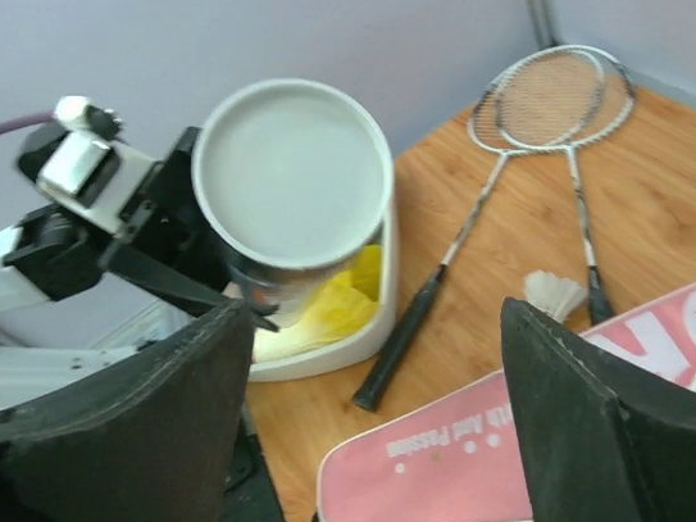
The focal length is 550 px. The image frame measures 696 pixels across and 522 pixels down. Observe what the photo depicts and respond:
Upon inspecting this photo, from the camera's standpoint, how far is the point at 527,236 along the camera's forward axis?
688 mm

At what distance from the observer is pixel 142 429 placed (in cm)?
8.4

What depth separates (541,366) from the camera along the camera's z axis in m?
0.110

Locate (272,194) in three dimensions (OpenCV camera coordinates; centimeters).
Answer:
(-2.5, -2.2, 18.3)

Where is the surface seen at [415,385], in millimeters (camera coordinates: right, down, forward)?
(79, 143, 635)

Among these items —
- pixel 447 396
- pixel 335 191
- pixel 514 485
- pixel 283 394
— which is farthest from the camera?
pixel 283 394

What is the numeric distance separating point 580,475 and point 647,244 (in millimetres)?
599

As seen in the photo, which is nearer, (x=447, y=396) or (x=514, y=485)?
(x=514, y=485)

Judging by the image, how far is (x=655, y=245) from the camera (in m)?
0.600

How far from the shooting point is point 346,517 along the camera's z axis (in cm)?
55.2

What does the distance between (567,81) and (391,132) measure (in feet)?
0.965

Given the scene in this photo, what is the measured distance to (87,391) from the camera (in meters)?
0.088

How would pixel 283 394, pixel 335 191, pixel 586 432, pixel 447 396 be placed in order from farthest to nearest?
pixel 283 394 → pixel 447 396 → pixel 335 191 → pixel 586 432

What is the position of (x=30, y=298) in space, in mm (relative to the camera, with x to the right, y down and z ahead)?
(-280, 33, 501)

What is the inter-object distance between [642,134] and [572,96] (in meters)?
0.139

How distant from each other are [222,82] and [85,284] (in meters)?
0.413

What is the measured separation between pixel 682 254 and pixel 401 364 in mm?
338

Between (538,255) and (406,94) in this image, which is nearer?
(538,255)

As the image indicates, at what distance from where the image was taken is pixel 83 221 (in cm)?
45.3

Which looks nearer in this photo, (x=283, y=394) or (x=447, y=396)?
(x=447, y=396)

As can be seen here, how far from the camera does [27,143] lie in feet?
1.374

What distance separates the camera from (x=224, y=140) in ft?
0.609

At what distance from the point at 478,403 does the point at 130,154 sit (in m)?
0.388
